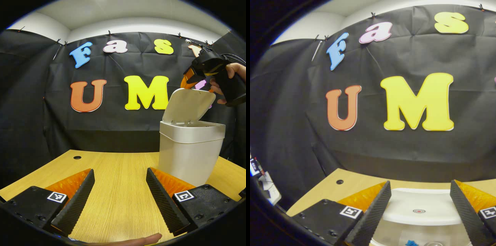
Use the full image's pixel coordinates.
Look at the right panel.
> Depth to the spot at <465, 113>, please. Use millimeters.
It's 408 millimeters away.
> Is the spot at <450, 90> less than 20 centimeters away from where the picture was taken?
no
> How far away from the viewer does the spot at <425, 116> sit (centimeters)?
Close to 51.0 centimeters.
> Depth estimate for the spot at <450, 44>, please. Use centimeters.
38.5 centimeters or so.
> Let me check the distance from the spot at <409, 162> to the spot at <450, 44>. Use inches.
approx 28.6 inches
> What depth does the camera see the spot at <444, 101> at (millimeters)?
451 millimeters, roughly.
